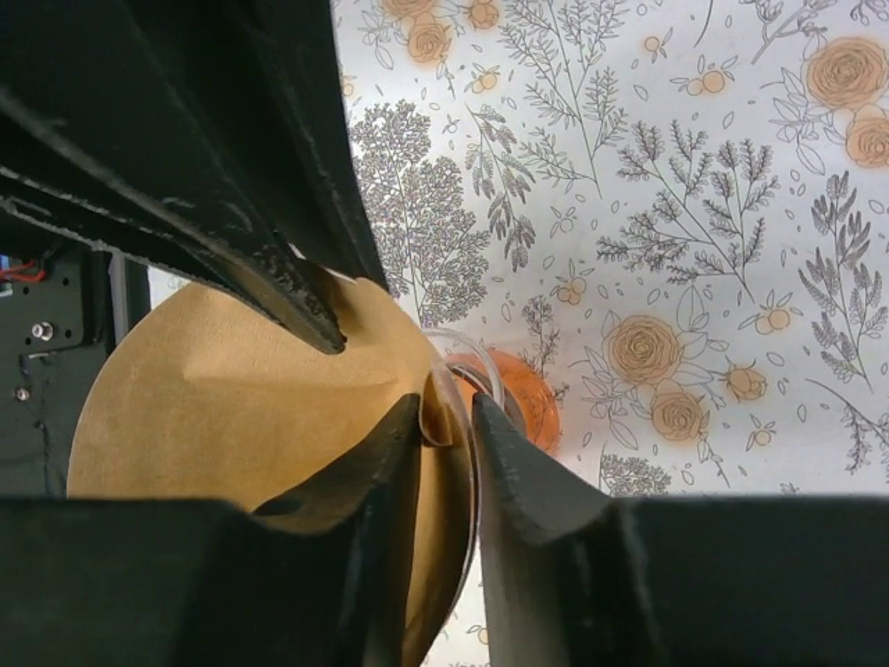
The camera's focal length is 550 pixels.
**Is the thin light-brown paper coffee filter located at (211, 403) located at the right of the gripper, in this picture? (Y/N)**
N.

